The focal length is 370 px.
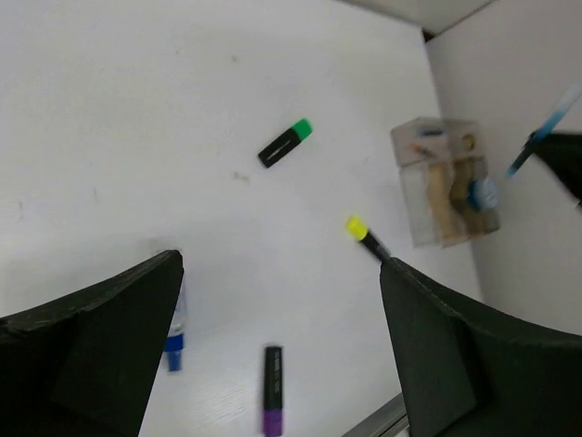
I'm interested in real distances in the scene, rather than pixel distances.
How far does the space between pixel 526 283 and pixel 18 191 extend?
2.947 ft

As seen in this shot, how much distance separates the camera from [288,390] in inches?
18.76

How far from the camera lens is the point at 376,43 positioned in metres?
0.717

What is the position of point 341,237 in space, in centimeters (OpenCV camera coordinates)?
(8.0, 3.0, 57.7)

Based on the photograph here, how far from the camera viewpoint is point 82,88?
0.383 meters

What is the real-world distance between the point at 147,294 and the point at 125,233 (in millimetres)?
298

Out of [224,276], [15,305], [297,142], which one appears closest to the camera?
[15,305]

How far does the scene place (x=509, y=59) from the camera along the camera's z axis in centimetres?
75.3

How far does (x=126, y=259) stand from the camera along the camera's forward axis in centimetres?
38.3

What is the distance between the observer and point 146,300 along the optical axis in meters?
0.116

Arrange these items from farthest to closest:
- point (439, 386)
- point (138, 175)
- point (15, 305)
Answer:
point (138, 175), point (15, 305), point (439, 386)

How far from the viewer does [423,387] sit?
98mm

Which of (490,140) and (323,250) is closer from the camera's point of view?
(323,250)

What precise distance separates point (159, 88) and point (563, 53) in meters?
0.729

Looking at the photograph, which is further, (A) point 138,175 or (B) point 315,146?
(B) point 315,146

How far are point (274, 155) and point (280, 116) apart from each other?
2.82 inches

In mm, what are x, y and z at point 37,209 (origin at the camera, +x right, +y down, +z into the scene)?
(-238, -8, 343)

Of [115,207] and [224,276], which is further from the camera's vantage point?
[224,276]

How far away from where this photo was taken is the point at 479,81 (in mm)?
806

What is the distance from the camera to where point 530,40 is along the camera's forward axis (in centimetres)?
71.9

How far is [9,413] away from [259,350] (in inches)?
16.42

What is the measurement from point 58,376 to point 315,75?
23.45 inches

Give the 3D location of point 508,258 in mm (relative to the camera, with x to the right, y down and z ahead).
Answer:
(485, 88, 804)
